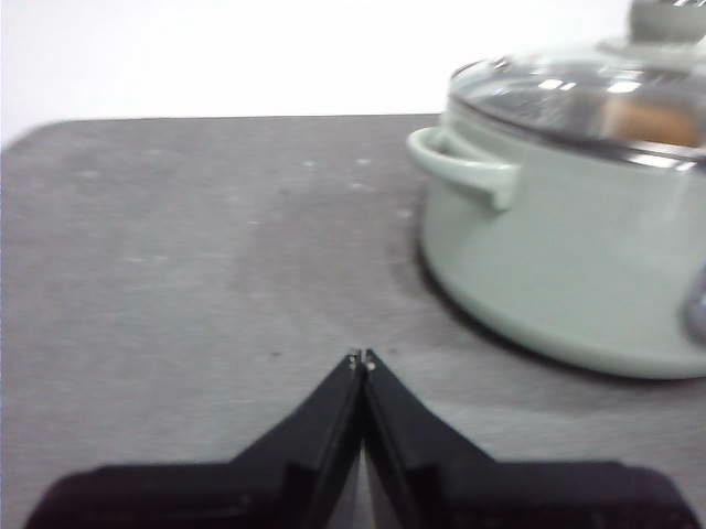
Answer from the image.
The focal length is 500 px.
What's the depth of the steamer near <563, 243> in this frame (centimeters)? Leave out the unit.
Answer: 24.8
I'd like the distance from the camera to the corn near <653, 123>. Measure in centimeters. Leave out the unit.
Answer: 32.3
When you look at this photo, can you tell me which of the two, the point at <124, 402> or the point at <10, 501>, is positioned farther away from the camera that took it?
Answer: point at <124, 402>
Along the viewing direction, how far away is the point at <132, 462> (centimeters)? Leave out the unit.
Answer: 23.8
At what distance from the camera does the point at <206, 101> appear (centimeters)? Leave out the unit.
Answer: 72.2
distance from the steamer near <563, 243> to the corn near <653, 123> (centimeters)? Leave out the unit.
Answer: 14.1
Please tell me the depth of the point at <455, 424> as seen from the camera. Measure in centimeters. Leave out the unit.
Answer: 26.2
